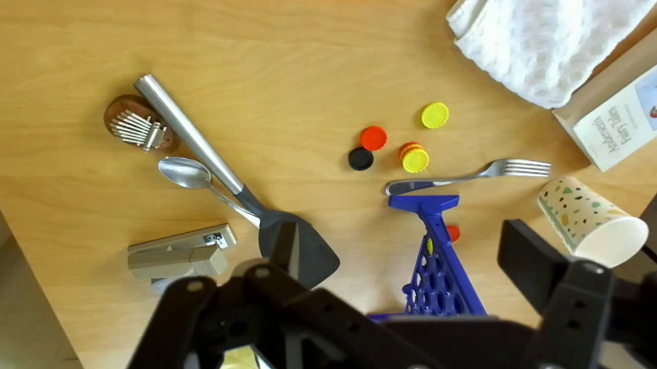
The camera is 40 cm above the work surface.
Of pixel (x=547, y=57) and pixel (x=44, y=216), pixel (x=547, y=57) is higher.
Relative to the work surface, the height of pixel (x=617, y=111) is 3 cm.
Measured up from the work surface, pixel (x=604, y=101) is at 3 cm.
